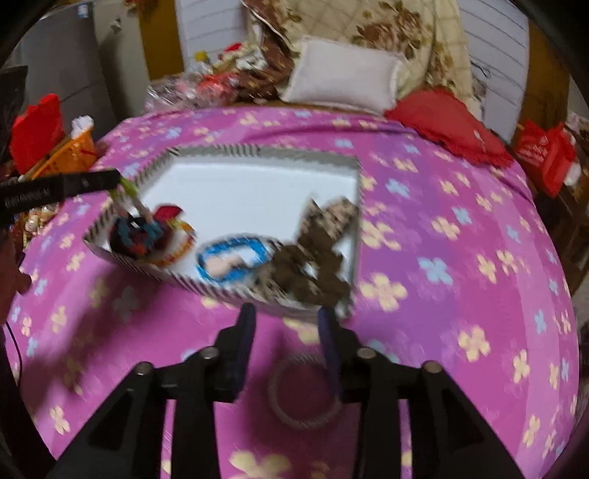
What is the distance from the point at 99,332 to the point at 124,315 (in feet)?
0.14

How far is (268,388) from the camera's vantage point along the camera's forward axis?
14.8 cm

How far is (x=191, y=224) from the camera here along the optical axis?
0.26 metres

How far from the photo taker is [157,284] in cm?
20.9

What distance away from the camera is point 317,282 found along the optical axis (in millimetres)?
173

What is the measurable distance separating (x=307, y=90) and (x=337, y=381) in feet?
2.81

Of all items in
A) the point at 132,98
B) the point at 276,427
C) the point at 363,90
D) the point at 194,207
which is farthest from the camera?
the point at 132,98

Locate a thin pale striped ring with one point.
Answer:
(306, 391)

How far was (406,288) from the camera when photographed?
194 millimetres

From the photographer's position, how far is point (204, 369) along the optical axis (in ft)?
0.22

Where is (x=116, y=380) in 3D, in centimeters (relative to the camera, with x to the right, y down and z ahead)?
(-15.8, 12.0, 14.1)

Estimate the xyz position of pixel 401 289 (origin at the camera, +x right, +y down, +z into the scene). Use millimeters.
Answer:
(112, 36, 193)

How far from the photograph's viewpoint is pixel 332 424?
0.13 meters

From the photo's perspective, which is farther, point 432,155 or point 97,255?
point 432,155

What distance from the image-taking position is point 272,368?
15.8 cm

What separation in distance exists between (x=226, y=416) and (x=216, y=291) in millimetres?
100

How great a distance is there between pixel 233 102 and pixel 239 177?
2.227 ft
